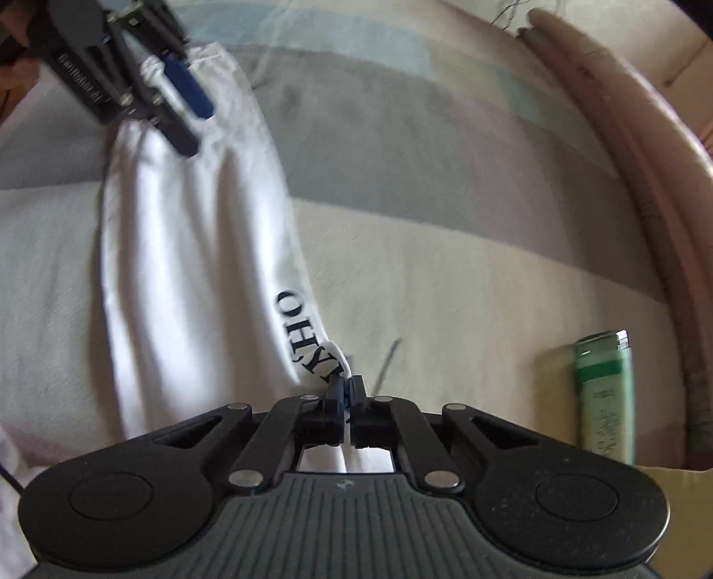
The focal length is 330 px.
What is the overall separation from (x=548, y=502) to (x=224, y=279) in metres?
0.175

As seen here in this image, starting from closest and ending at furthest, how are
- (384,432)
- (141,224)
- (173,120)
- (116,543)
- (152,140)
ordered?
1. (116,543)
2. (384,432)
3. (173,120)
4. (141,224)
5. (152,140)

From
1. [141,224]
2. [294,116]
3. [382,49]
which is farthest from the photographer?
[382,49]

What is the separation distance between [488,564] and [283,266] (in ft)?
0.577

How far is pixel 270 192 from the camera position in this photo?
0.204 m

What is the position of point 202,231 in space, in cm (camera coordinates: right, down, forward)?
(-8.5, -4.3, 18.2)

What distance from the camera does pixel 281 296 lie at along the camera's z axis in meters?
0.182

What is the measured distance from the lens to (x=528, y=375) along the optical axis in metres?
0.211

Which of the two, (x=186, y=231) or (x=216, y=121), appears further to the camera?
(x=216, y=121)

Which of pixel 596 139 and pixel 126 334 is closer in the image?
pixel 126 334

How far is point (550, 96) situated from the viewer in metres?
0.471

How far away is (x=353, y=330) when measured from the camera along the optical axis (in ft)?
0.616

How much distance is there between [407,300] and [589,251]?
0.840 feet

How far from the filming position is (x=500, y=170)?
0.290 metres

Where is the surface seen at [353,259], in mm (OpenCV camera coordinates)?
(5, -27, 204)

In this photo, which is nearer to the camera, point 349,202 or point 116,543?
point 116,543

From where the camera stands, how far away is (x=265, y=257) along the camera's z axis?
0.188 metres

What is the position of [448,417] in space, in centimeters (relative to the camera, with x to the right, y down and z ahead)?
(2.9, 3.2, 8.6)

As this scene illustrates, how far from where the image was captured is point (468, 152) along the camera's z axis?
0.936 ft

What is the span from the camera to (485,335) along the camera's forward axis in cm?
21.2

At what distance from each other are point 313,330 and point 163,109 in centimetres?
15.0

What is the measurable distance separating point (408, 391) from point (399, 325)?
0.039 m

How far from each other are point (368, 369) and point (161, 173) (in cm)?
18.4
